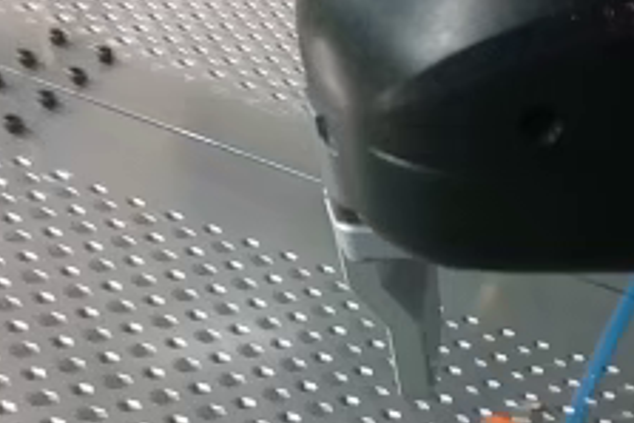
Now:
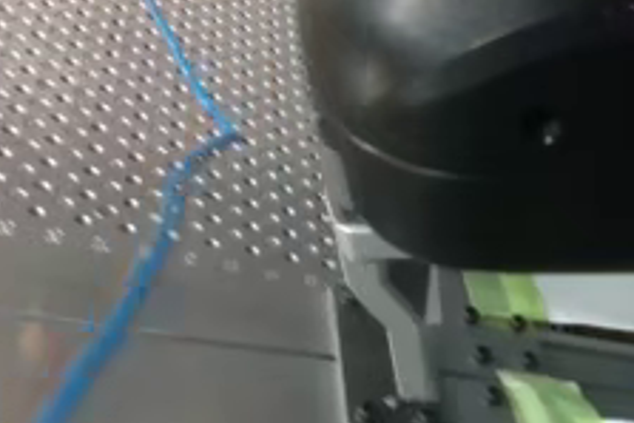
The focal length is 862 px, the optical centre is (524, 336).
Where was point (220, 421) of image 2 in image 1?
out of view
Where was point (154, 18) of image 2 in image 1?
hidden
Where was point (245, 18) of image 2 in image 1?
out of view
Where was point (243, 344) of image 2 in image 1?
out of view
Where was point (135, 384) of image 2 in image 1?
[598, 316]
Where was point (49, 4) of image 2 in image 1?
hidden
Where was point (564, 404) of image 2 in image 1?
out of view
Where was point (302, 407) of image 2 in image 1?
out of view
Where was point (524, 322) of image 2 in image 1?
out of view
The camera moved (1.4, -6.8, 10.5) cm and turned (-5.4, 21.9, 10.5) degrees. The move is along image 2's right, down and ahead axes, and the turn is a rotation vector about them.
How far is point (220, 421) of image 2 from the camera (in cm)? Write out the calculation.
In image 1: out of view, so can't triangulate
Depth ≈ 37.1 cm
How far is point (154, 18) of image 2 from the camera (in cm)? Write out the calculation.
In image 1: hidden, so can't triangulate
Depth ≈ 57.5 cm
